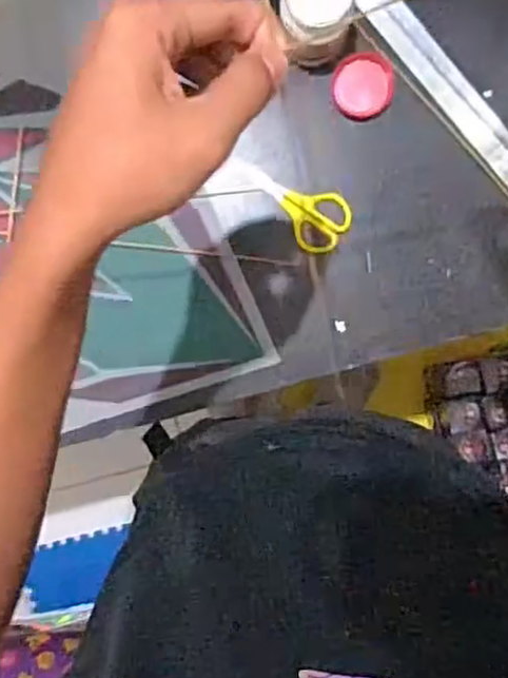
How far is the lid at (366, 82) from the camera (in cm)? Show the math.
Endpoints: (362, 51), (362, 122)
Real span ≈ 6.1 cm
Span in pixels = 122 - 51 = 71 px
Focal length ≈ 710 px
Depth = focal length · real span / span in pixels = 710 · 6.1 / 71 = 61.0 cm
